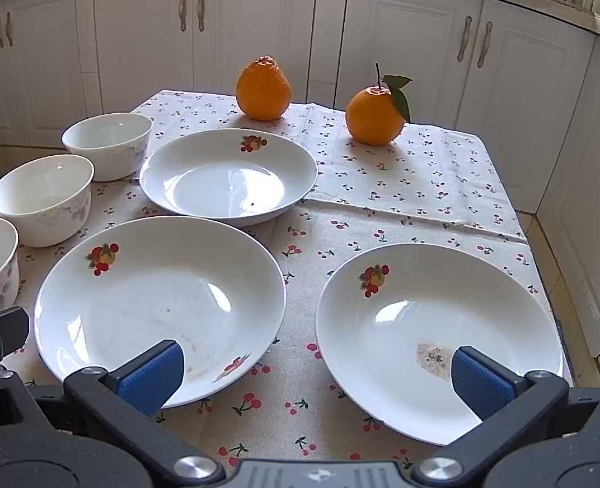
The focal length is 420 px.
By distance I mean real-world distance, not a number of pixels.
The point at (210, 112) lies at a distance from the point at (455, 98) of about 839 mm.
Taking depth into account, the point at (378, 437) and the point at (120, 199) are 349 mm apart.
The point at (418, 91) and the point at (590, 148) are 549 mm apart.
